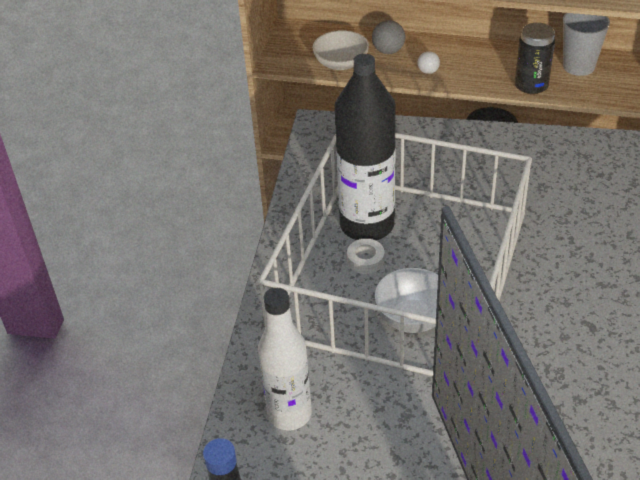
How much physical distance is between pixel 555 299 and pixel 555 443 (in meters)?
0.680

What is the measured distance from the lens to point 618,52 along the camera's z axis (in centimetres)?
197.8

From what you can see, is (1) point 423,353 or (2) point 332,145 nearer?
(1) point 423,353

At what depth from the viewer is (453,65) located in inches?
77.66

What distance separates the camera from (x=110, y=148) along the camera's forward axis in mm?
2849

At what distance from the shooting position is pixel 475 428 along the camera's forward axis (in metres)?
1.045

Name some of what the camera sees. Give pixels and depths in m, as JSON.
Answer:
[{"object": "bottle", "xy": [365, 153], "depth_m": 1.446}]

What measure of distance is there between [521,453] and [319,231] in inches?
28.79

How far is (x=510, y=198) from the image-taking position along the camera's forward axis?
162.8 centimetres

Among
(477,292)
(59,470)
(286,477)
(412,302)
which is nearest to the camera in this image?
(477,292)

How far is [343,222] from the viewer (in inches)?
61.90

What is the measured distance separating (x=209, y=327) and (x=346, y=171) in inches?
38.19

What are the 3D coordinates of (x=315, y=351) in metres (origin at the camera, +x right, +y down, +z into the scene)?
(-0.006, 0.158, 1.421)

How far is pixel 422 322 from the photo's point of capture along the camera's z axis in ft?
4.557

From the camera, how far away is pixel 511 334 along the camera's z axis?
0.875 metres

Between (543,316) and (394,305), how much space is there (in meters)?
0.215

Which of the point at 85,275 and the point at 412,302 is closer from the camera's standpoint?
the point at 412,302

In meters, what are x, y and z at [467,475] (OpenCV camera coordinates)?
(0.165, 0.263, 1.121)
